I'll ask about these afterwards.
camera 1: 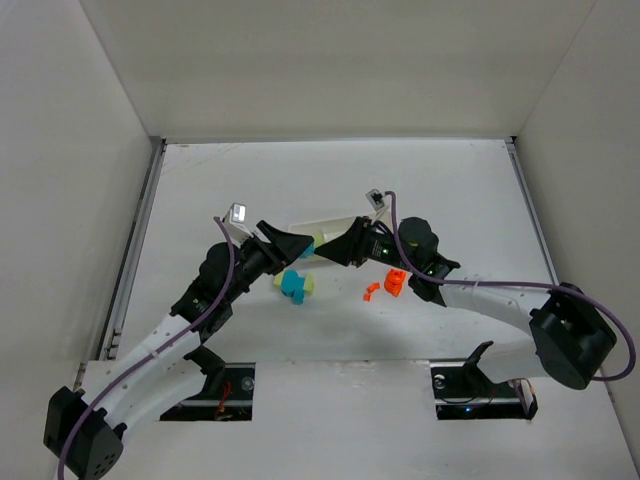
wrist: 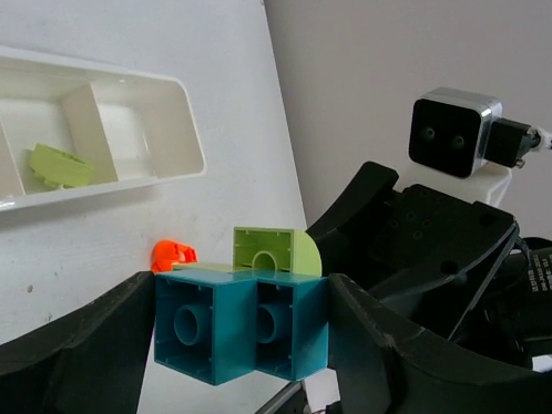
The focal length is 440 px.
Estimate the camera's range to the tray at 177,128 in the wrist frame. approximately 44.1 centimeters
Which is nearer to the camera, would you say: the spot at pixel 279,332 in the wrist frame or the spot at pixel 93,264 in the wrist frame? the spot at pixel 279,332 in the wrist frame
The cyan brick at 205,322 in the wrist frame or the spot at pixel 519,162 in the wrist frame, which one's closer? the cyan brick at 205,322 in the wrist frame
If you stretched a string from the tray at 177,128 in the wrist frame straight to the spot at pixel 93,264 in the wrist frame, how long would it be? approximately 16.0 centimeters
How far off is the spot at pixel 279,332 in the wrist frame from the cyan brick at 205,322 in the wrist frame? approximately 2.5 centimeters
